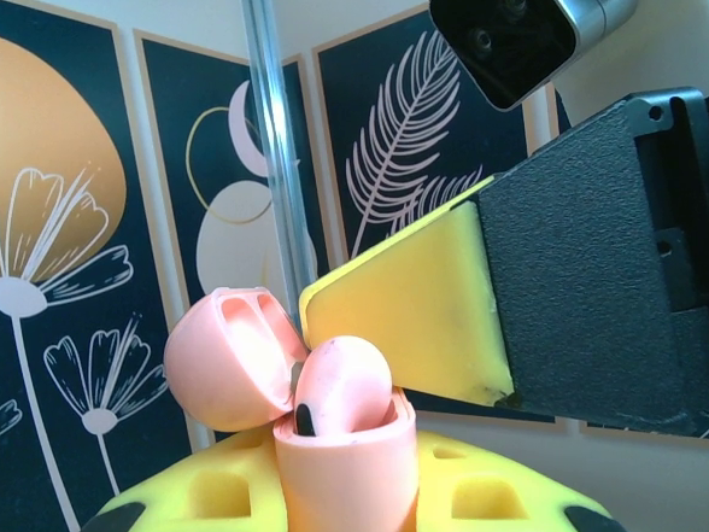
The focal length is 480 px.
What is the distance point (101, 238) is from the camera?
0.58m

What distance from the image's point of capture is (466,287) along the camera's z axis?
0.08 meters

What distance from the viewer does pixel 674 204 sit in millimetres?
97

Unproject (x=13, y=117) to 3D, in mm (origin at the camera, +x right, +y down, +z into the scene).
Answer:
(-364, -159, 504)

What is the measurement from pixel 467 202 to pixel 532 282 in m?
0.02

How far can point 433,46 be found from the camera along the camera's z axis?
68.5 cm

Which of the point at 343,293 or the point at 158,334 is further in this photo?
the point at 158,334

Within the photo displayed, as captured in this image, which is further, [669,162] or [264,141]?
[264,141]

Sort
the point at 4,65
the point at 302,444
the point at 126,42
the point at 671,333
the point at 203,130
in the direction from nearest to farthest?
the point at 302,444 < the point at 671,333 < the point at 4,65 < the point at 126,42 < the point at 203,130

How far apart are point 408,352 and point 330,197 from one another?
29.40 inches

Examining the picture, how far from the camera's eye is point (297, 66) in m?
0.81

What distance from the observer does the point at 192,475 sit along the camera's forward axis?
69 mm

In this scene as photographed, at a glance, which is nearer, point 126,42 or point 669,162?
point 669,162

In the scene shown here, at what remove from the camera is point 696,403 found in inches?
3.38

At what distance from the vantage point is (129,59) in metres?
0.63

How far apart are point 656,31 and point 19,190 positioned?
58.0cm

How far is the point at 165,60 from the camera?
67.5 centimetres

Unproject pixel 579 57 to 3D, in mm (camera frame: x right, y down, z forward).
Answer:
(56, -52, 120)

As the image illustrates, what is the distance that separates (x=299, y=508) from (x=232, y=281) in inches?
28.00

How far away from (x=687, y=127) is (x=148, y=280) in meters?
0.63

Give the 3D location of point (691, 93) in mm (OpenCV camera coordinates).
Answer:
(65, -33, 93)

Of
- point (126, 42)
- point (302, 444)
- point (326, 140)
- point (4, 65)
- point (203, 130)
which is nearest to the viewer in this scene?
point (302, 444)
